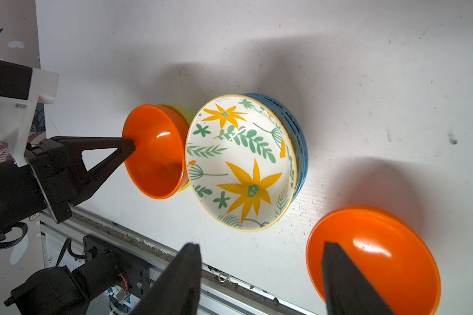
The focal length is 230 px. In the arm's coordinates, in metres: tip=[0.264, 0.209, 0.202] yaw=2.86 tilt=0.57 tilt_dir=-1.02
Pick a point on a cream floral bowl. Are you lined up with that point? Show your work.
Cream floral bowl: at (240, 147)
Going straight down, the gripper lands at: (333, 157)
Error right in the image ≈ -0.097 m
Error up in the image ≈ 0.011 m
Image right, in the arm's axes = (cos(yaw), sin(yaw)) = (cos(2.86), sin(2.86)) = (-0.961, 0.278)
Image up, in the arm's axes = (-sin(yaw), cos(yaw)) = (-0.278, -0.961)
Move = error right · image right + error up · image up = -0.097 · (-0.961, 0.278) + 0.011 · (-0.278, -0.961) = (0.090, -0.038) m
Goal = tip + move = (0.264, 0.209) + (0.090, -0.038) = (0.354, 0.171) m
Distance to move = √(0.090² + (-0.038)²) = 0.098 m
Lined up (within 0.02 m)? 0.098 ≥ 0.02, so no
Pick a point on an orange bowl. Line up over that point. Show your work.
Orange bowl: at (391, 255)
Going straight down, the gripper lands at: (333, 157)
Error right in the image ≈ 0.062 m
Error up in the image ≈ -0.084 m
Image right, in the arm's axes = (cos(yaw), sin(yaw)) = (cos(2.86), sin(2.86)) = (-0.961, 0.278)
Image up, in the arm's axes = (-sin(yaw), cos(yaw)) = (-0.278, -0.961)
Move = error right · image right + error up · image up = 0.062 · (-0.961, 0.278) + (-0.084) · (-0.278, -0.961) = (-0.036, 0.098) m
Goal = tip + move = (0.264, 0.209) + (-0.036, 0.098) = (0.228, 0.307) m
Distance to move = √((-0.036)² + 0.098²) = 0.104 m
Already lined up (within 0.02 m)? 0.104 ≥ 0.02, so no
